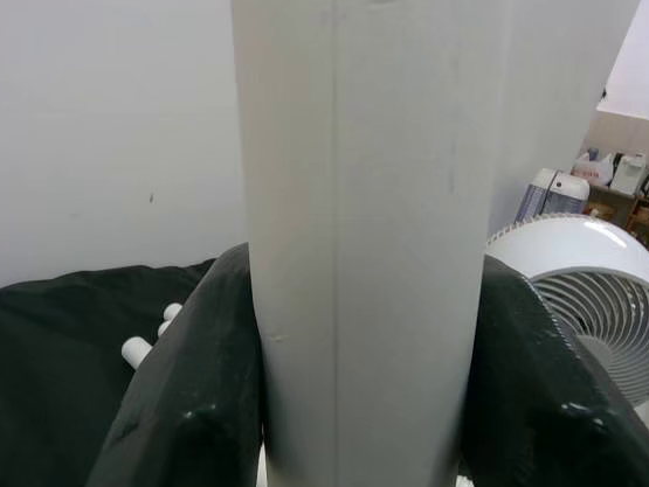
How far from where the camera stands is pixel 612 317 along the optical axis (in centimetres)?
63.8

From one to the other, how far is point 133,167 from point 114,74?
0.123 meters

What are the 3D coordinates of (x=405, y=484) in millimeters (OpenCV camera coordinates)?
(12, 35, 69)

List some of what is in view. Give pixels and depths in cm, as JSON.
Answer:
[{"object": "white table leg", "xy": [366, 244], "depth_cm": 5.7}]

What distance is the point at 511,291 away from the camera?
0.231 feet

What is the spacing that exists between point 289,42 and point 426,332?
39mm

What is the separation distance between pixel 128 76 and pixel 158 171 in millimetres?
135

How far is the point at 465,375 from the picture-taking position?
2.68 inches

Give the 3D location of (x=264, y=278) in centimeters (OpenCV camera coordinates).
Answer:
(-0.8, 0.5, 6.4)

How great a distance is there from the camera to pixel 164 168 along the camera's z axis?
656mm

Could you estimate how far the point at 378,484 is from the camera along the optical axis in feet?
0.225

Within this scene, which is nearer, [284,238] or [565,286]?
[284,238]

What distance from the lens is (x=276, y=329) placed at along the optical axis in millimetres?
65

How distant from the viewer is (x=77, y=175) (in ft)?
1.852

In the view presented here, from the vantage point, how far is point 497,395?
62mm

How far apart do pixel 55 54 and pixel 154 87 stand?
0.123 meters

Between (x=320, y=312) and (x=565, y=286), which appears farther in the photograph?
(x=565, y=286)
